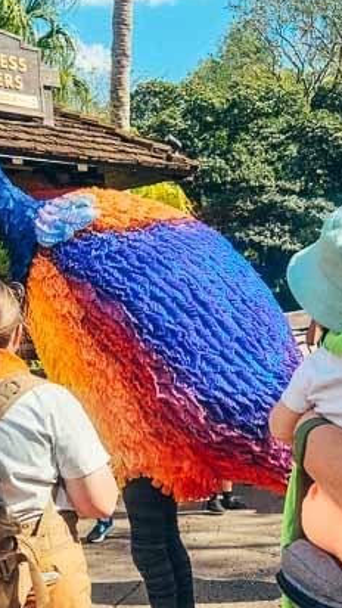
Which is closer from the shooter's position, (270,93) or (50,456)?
(50,456)

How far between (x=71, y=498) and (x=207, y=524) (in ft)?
13.1

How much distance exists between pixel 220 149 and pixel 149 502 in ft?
52.2

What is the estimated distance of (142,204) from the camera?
2.95m

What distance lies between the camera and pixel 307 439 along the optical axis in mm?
1165

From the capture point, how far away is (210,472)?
9.10ft

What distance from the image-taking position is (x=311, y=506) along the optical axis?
3.93 feet

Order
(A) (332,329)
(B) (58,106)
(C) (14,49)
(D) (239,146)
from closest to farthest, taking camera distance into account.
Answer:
(A) (332,329) < (C) (14,49) < (B) (58,106) < (D) (239,146)

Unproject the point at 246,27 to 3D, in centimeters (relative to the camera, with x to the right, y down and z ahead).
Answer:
(244, -872, 2929)

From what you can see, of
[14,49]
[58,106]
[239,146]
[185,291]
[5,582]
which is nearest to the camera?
[5,582]

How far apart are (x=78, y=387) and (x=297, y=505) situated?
1.63 meters

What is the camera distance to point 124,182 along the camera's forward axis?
9174mm

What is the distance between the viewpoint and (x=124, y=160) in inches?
331

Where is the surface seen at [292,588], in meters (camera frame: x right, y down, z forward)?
(0.17, 0.40, 1.19)

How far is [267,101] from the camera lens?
62.5ft

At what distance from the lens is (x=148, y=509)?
310 cm

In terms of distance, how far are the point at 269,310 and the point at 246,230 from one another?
50.7 feet

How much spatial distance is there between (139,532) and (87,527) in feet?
9.30

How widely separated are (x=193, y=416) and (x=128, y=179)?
666cm

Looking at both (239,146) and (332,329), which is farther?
(239,146)

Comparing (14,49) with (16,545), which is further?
(14,49)

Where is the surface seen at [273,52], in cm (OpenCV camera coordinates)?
(328, -791, 2912)

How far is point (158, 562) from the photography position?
10.3 ft
